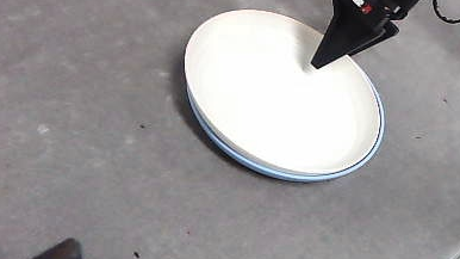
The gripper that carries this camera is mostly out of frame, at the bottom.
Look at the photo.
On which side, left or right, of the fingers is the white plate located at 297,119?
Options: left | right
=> right
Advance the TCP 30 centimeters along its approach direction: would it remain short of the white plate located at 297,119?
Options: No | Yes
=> Yes
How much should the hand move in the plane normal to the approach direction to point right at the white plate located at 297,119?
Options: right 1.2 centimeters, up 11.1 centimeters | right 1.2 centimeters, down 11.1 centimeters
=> right 1.2 centimeters, down 11.1 centimeters
